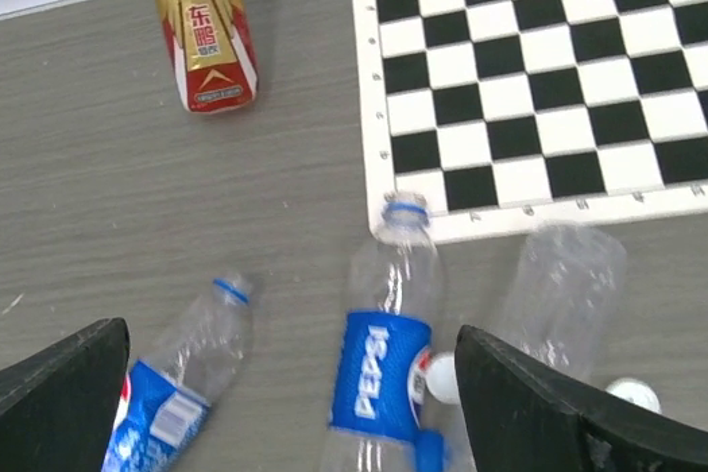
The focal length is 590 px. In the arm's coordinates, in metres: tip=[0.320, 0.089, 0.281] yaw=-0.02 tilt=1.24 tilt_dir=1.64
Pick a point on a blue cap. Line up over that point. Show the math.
Blue cap: at (426, 453)
Where the gripper would land: (386, 419)
Error right in the image: about 0.020 m
Error up in the image: about -0.018 m
Image right, in the arm's axes = (cos(yaw), sin(yaw)) = (cos(-0.02), sin(-0.02)) = (1.000, -0.020)
Image up, in the arm's axes = (-sin(yaw), cos(yaw)) = (0.020, 1.000)
Move = error right * image right + error up * image up = 0.020 * (1.000, -0.020) + (-0.018) * (0.020, 1.000) = (0.020, -0.018) m
Goal = tip + move = (0.320, 0.089) + (0.020, -0.018) = (0.340, 0.071) m
Length of the move = sqrt(0.020^2 + (-0.018)^2) = 0.027 m
Lined up before moving (within 0.02 m)? 0.027 >= 0.02, so no
